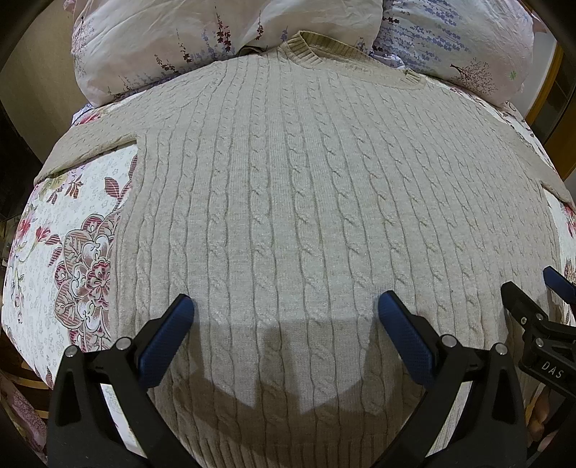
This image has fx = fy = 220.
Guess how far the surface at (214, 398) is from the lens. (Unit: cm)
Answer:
Approximately 9.0cm
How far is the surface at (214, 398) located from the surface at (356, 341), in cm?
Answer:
Approximately 8.0cm
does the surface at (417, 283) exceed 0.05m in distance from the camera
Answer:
Yes
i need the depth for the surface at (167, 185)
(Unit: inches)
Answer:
Approximately 5.6in
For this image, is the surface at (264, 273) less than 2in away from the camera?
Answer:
No
